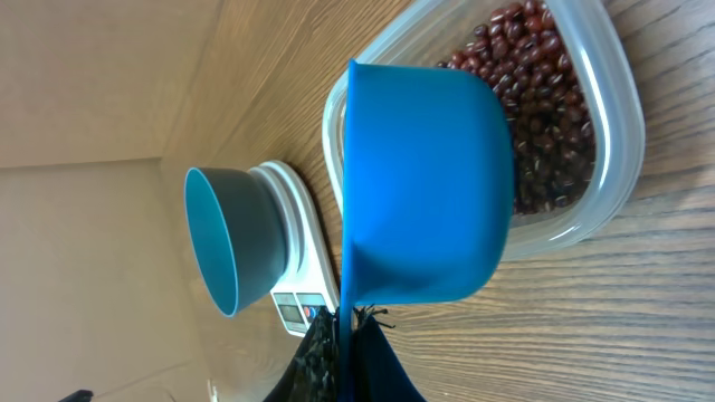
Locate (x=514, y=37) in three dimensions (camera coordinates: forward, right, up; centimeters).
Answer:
(15.6, 6.9, 7.0)

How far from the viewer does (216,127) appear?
62.2 centimetres

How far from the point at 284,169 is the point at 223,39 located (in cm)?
26.1

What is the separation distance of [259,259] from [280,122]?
17.0cm

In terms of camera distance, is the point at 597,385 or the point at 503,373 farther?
the point at 503,373

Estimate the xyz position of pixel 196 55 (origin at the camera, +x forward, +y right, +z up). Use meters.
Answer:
(0.630, -0.277, 0.252)

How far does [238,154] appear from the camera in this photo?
56.2 centimetres

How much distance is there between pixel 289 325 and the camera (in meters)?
0.478

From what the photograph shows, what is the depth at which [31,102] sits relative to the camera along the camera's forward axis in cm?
64.1

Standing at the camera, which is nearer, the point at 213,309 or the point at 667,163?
the point at 667,163

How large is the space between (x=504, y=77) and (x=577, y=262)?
108mm

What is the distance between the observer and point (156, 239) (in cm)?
105.9

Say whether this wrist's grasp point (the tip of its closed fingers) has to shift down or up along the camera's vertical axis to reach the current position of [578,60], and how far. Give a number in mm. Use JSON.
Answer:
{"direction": "up", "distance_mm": 79}

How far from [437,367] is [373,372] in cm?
26.4

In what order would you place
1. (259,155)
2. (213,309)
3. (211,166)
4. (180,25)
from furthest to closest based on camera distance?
1. (213,309)
2. (211,166)
3. (180,25)
4. (259,155)

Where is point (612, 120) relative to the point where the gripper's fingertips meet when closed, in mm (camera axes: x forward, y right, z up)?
(13, 78, 59)

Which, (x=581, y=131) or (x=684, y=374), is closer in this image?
(x=581, y=131)

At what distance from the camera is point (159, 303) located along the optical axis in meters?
1.039

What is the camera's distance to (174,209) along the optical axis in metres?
1.032

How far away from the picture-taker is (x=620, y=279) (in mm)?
179

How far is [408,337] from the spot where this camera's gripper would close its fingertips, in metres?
0.244

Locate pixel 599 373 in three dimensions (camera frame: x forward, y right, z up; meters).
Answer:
(0.195, 0.133, -0.095)

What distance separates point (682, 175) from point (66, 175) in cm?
119.7

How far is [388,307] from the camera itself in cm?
33.1

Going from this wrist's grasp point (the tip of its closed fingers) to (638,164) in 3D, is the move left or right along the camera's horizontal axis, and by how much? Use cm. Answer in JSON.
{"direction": "right", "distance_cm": 8.7}

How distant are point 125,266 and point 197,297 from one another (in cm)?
22.0

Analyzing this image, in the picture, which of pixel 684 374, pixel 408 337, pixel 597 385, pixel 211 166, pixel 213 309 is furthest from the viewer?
pixel 213 309
